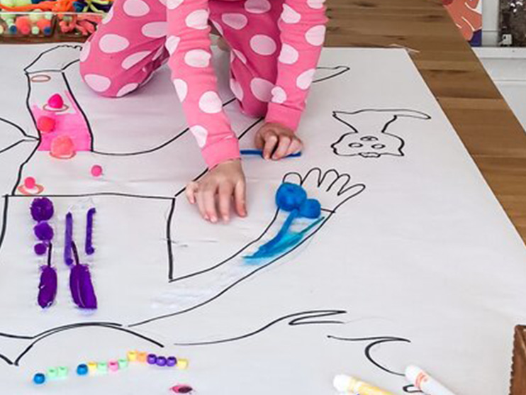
The z-distance from the camera to the marker barrel near (425,382) is 149 cm.
